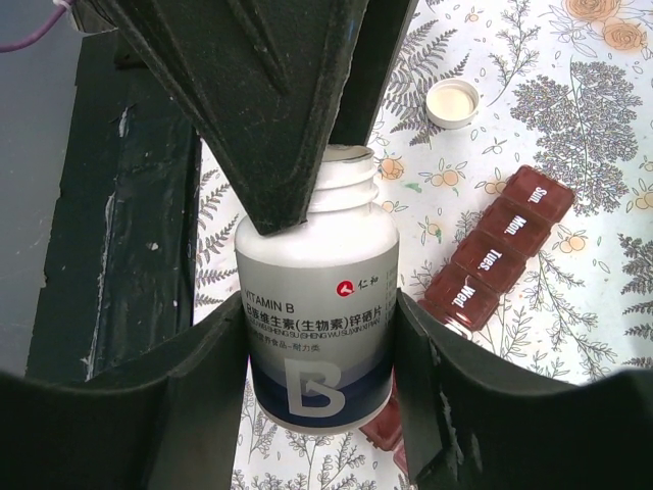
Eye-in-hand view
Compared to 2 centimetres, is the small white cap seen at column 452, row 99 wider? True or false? true
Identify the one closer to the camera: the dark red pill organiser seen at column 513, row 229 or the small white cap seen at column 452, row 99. dark red pill organiser
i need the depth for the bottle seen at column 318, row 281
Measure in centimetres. 10.4
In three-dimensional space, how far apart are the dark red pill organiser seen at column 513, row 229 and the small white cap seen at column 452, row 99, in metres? 0.125
